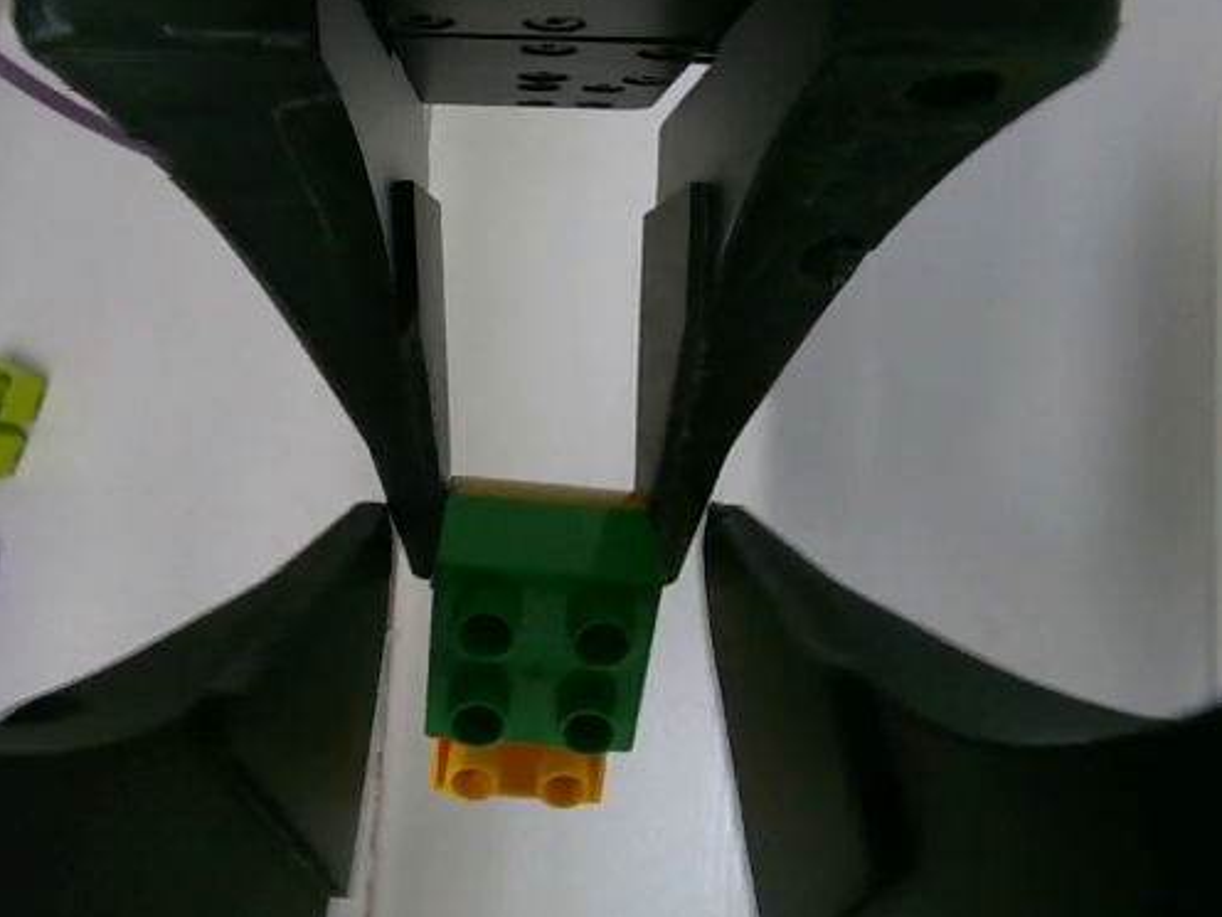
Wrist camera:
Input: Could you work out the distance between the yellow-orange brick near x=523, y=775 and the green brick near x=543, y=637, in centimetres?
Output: about 4.1 centimetres
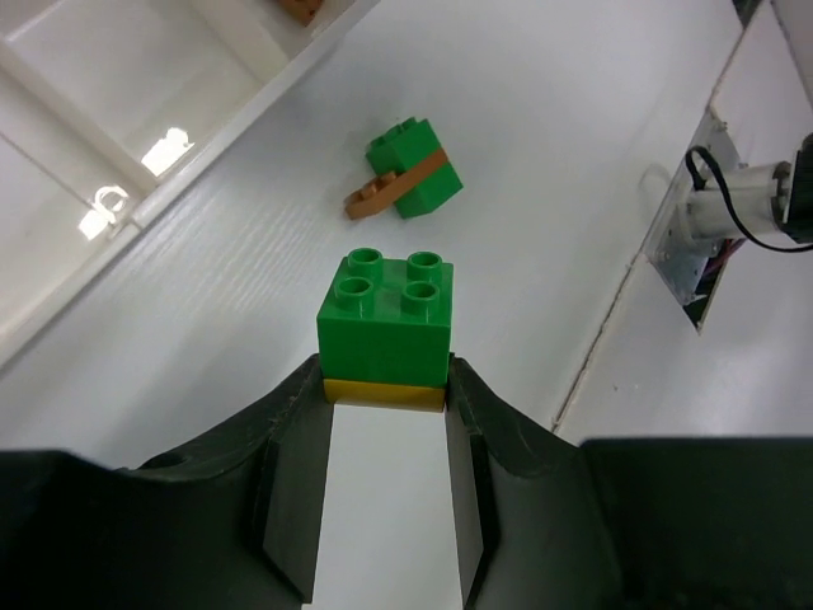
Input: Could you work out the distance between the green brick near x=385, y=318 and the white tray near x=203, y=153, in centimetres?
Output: about 13.2 centimetres
